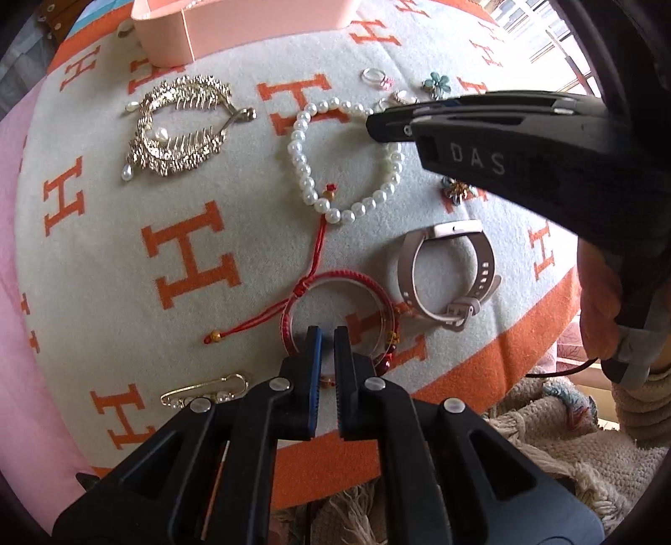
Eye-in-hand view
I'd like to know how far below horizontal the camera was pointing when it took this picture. 76 deg
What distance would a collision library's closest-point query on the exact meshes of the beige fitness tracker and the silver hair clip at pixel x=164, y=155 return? 10.6 cm
